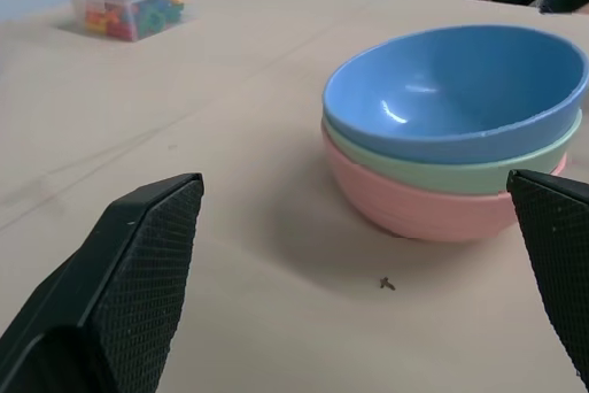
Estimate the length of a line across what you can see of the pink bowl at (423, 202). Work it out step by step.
Actual size ≈ 9.0 cm
Endpoints: (333, 171), (501, 230)
Size in the image = √((501 - 333)² + (230 - 171)²) = 178 px
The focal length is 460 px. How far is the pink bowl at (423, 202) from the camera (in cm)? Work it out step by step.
Distance from the camera = focal length · actual size / size in the image = 460 · 9.0 / 178 = 23.3 cm
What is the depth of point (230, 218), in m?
0.279
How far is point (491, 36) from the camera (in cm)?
28.0
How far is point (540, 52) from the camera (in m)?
0.257
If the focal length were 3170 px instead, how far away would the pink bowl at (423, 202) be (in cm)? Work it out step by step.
Distance from the camera = focal length · actual size / size in the image = 3170 · 9.0 / 178 = 160.3 cm
